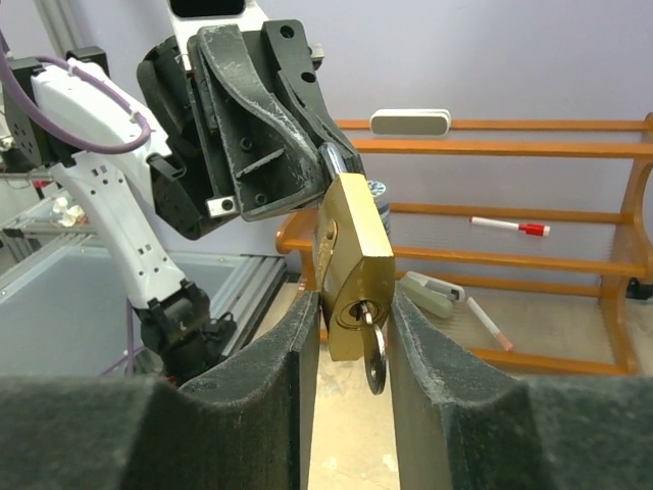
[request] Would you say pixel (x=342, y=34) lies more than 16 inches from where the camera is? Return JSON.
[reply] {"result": true}
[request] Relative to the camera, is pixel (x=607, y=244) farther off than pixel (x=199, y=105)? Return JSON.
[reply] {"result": true}
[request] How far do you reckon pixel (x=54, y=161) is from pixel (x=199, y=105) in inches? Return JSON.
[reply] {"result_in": 13.3}
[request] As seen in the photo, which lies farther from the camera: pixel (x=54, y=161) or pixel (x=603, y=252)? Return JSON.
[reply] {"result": "pixel (x=603, y=252)"}
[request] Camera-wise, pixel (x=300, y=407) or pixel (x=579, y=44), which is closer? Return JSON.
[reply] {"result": "pixel (x=300, y=407)"}
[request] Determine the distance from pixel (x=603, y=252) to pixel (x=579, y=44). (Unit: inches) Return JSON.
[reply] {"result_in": 11.4}
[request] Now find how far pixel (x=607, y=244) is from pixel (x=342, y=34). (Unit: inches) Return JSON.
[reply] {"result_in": 19.3}
